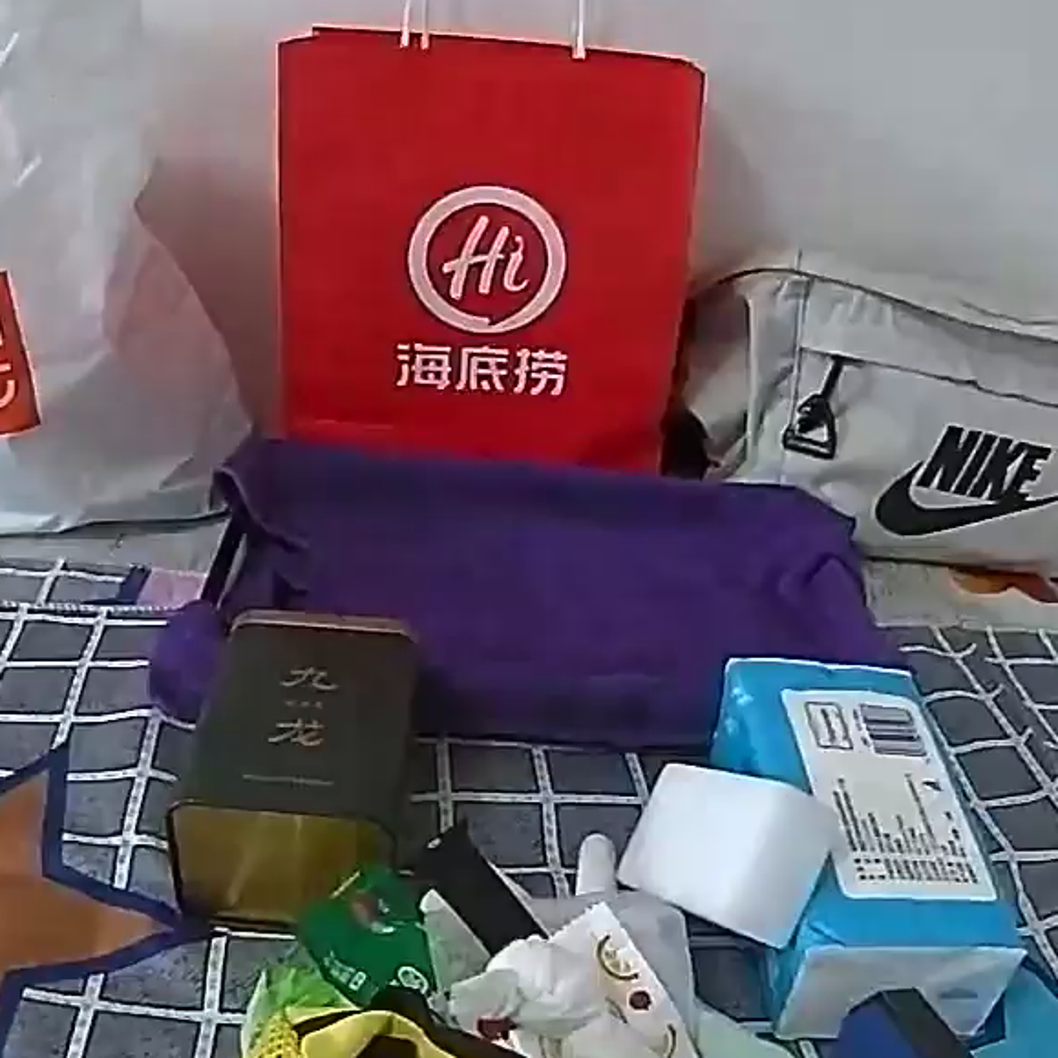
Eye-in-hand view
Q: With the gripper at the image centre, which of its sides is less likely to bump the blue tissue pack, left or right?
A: Left.
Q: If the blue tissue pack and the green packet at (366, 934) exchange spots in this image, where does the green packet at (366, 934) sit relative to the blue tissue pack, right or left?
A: Right.
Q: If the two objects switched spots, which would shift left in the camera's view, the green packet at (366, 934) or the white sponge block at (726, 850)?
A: The white sponge block.
